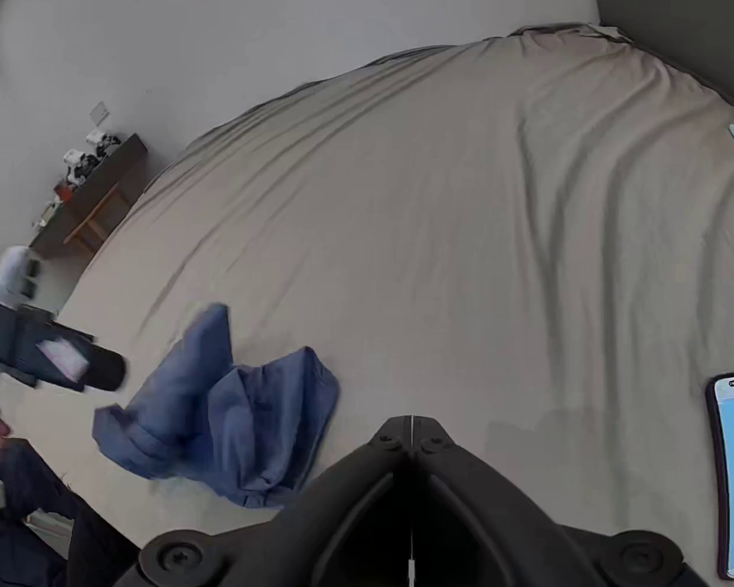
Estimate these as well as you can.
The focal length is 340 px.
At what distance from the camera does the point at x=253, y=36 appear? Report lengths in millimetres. 1076 mm
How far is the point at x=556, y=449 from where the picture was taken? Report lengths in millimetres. 195 mm
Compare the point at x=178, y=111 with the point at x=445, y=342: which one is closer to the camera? The point at x=445, y=342
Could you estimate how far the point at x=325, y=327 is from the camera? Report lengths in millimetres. 357 mm
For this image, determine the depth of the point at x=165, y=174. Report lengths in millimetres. 1261 mm
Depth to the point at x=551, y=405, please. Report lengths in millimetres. 216 mm
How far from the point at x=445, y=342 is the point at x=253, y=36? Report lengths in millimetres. 1458 mm
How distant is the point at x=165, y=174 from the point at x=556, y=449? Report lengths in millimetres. 1607 mm
